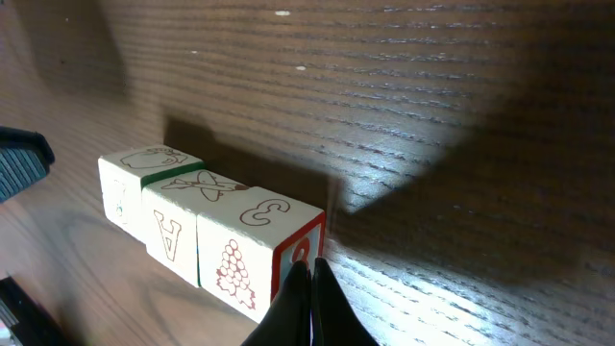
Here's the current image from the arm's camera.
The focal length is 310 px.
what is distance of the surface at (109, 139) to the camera About 0.175 meters.
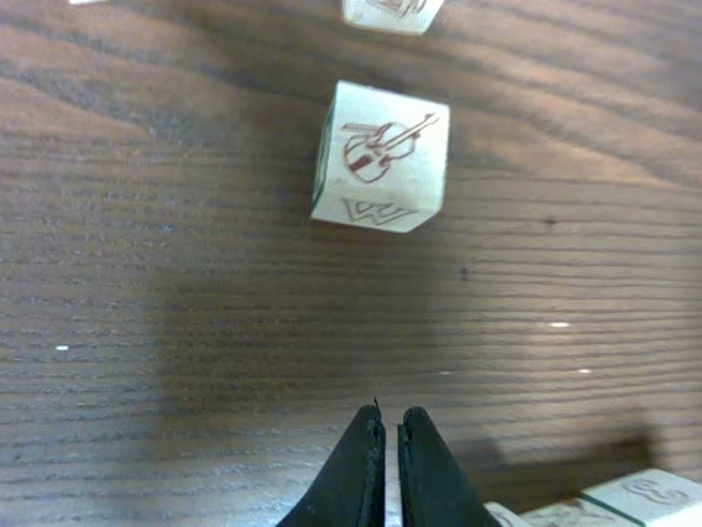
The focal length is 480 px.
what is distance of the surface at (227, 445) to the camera About 0.130 meters.
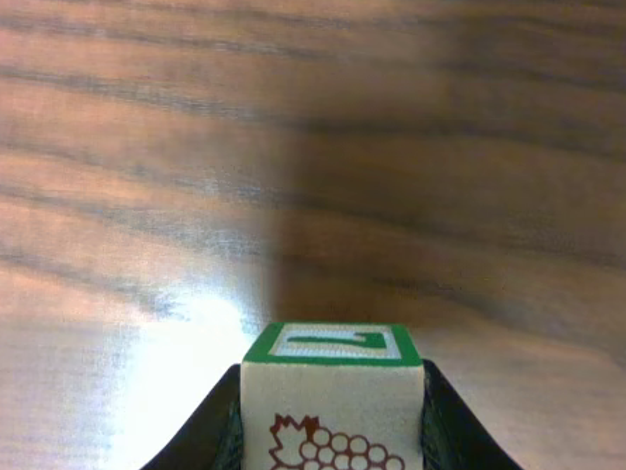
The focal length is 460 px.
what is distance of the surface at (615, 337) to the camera About 0.110 meters.
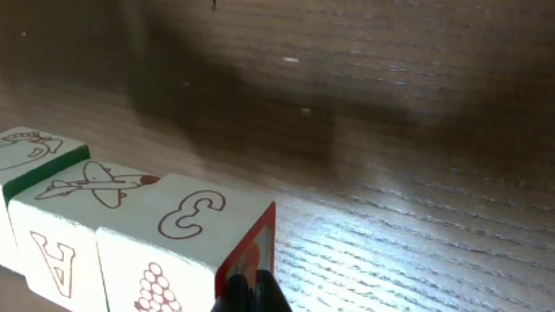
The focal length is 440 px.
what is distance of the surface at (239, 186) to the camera About 0.161 meters.
